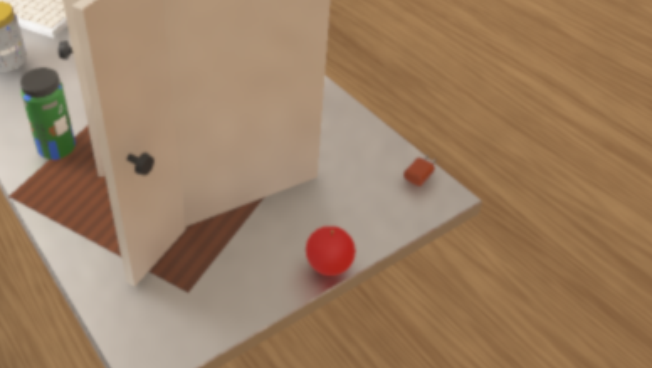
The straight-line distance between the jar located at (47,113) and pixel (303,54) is 39.9 cm.
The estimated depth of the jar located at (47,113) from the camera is 107.7 cm.
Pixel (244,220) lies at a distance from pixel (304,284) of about 13.6 cm.
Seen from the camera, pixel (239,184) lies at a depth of 107.8 cm.
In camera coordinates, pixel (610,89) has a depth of 232.7 cm.
